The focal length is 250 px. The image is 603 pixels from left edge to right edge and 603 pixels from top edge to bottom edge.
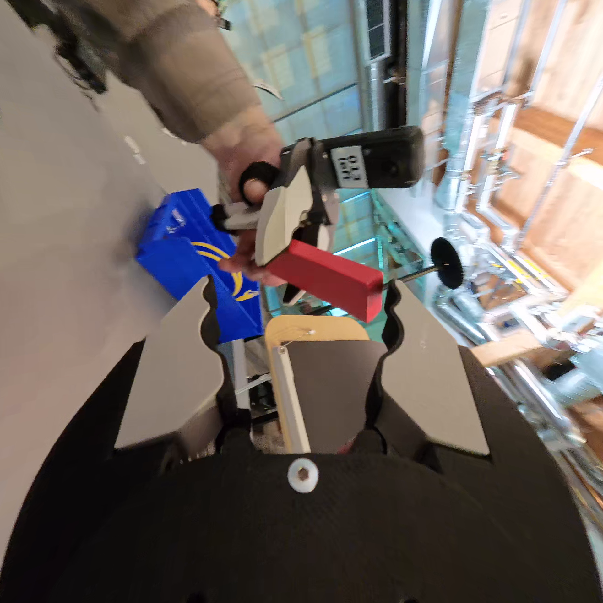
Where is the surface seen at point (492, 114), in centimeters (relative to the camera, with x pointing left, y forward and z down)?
(-181.7, 240.1, -177.8)

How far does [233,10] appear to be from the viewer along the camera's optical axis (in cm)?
344.9

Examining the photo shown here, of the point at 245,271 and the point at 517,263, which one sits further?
the point at 517,263

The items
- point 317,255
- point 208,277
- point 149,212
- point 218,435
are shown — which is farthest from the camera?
point 149,212

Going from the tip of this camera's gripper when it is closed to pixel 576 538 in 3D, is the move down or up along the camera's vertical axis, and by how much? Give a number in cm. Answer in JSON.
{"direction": "down", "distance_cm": 5.7}

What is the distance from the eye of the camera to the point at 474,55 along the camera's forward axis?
6.867 feet

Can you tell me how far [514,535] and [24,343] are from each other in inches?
13.73

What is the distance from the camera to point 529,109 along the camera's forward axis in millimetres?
2413

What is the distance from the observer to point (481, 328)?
9.377 ft

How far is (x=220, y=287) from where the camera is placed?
1.542ft

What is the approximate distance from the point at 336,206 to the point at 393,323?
0.632 feet

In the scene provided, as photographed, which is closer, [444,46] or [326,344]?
[326,344]

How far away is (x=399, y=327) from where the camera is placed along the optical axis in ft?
0.311

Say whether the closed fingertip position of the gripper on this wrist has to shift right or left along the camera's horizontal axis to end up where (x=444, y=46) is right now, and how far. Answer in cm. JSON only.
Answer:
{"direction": "right", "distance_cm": 142.0}

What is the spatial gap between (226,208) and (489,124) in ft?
11.497

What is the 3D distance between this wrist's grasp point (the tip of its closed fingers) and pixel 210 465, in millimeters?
114

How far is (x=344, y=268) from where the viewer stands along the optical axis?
0.141 metres

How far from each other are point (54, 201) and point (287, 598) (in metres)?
0.448

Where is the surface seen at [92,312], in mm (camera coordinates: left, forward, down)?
(255, 309, 14)

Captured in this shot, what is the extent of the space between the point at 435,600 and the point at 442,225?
3.886m

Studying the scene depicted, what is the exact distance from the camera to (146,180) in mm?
547

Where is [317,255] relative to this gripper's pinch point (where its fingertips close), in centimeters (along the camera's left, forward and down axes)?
(-0.9, 0.2, -1.3)

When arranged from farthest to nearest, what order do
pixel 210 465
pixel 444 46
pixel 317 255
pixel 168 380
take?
pixel 444 46 > pixel 317 255 > pixel 168 380 > pixel 210 465

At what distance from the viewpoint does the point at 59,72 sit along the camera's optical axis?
0.413m

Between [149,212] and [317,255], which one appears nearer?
[317,255]

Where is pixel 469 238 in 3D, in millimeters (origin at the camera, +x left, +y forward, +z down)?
(-1990, 3000, -750)
